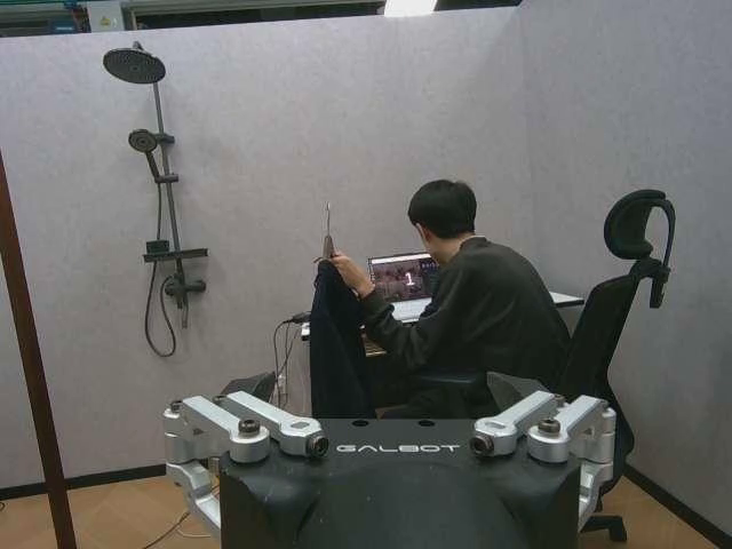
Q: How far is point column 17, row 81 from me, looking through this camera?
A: about 2.099 metres
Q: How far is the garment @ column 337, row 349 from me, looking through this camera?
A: about 1.021 metres
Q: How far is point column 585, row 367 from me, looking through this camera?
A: about 1.089 metres
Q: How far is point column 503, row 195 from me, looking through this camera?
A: about 2.369 metres
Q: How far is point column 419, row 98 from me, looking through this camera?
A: about 2.288 metres
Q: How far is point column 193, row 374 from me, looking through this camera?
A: about 2.281 metres
